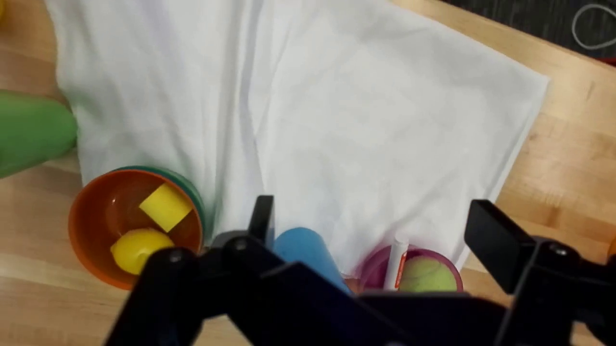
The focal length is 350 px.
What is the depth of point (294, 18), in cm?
37.4
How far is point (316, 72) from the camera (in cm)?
38.6
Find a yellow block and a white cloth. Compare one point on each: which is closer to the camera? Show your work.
Yellow block: at (166, 207), depth ~ 32.1 cm
White cloth: at (399, 125), depth ~ 40.7 cm
Depths: 32.1 < 40.7
Answer: yellow block
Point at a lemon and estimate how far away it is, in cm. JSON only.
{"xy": [137, 250], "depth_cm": 32.2}
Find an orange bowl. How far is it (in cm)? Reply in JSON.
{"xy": [103, 207], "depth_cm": 34.1}
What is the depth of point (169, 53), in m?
0.353
